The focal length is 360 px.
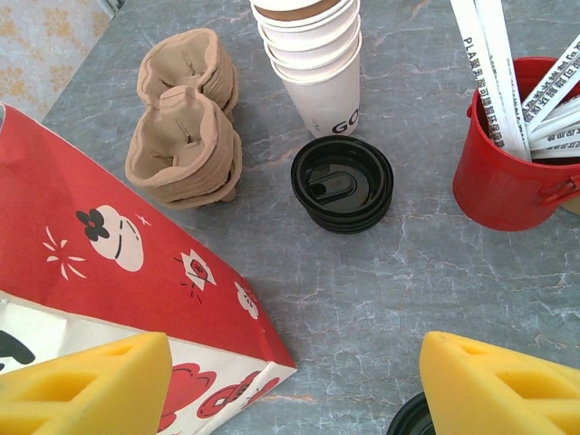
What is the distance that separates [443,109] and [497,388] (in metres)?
0.386

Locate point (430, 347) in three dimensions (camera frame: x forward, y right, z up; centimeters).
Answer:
(8.7, 3.4, -3.3)

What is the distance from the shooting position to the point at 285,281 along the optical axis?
0.361 meters

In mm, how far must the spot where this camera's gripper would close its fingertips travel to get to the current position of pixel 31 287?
84

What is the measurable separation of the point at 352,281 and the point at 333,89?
18.3 cm

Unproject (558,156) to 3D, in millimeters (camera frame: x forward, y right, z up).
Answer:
(262, 198, 43)

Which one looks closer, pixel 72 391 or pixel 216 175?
pixel 72 391

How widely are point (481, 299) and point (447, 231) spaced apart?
0.068m

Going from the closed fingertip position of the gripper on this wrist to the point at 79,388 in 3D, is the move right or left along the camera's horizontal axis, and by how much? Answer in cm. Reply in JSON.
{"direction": "left", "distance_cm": 4.3}

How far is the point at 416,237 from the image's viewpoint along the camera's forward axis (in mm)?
344

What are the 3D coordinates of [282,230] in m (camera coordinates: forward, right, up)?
(0.385, -0.012, -0.017)

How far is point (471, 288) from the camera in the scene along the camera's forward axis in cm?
31.2

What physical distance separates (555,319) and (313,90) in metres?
0.284

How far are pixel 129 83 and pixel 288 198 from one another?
0.361 metres

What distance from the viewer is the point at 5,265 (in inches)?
4.18

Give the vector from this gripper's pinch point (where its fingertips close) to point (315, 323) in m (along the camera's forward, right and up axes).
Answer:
(0.243, 0.021, -0.068)

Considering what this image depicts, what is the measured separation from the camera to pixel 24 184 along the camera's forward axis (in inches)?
5.16

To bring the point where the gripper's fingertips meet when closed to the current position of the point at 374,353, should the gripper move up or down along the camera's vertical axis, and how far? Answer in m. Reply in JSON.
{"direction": "down", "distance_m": 0.088}

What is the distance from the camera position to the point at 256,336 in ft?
0.875

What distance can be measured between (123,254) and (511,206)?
280mm

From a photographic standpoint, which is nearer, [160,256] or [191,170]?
[160,256]

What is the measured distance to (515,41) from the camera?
406 mm

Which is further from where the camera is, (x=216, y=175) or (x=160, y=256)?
(x=216, y=175)

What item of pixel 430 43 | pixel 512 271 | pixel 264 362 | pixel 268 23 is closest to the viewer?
pixel 264 362

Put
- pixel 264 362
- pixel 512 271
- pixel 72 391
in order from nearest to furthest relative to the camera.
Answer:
pixel 72 391, pixel 264 362, pixel 512 271

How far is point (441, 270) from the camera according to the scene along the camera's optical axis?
1.067ft

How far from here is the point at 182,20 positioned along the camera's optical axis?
59.7cm
